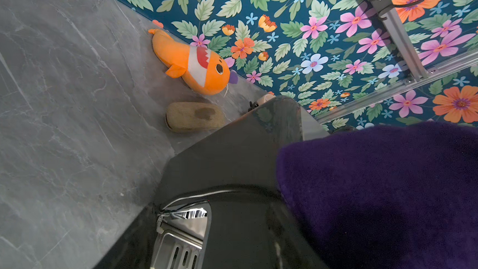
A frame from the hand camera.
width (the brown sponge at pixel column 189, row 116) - 6.2 cm
